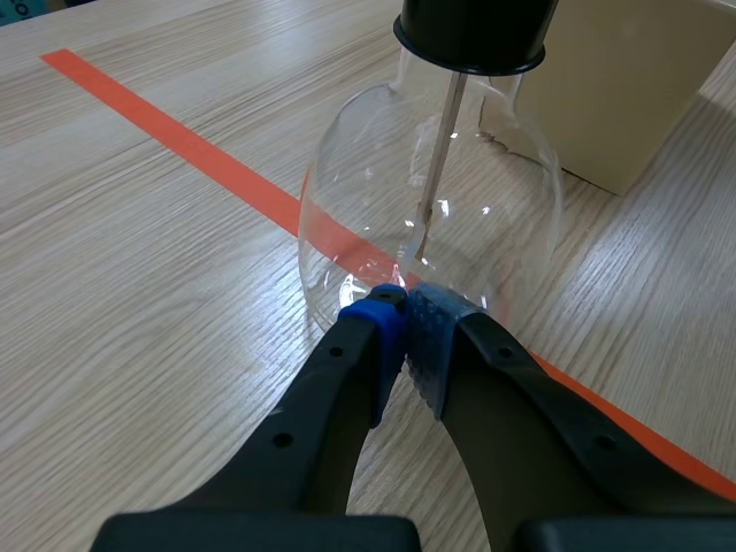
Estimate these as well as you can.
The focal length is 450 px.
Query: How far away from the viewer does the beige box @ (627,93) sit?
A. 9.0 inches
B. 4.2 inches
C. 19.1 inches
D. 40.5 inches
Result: A
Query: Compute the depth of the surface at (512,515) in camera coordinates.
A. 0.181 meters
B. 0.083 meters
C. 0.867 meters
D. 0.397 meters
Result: B
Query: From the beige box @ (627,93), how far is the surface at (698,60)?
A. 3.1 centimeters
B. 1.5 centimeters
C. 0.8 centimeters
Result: A
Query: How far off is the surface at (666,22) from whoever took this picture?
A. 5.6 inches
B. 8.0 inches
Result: B
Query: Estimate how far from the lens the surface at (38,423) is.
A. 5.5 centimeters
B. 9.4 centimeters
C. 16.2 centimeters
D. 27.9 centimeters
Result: C
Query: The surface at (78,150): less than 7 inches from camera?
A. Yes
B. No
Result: B
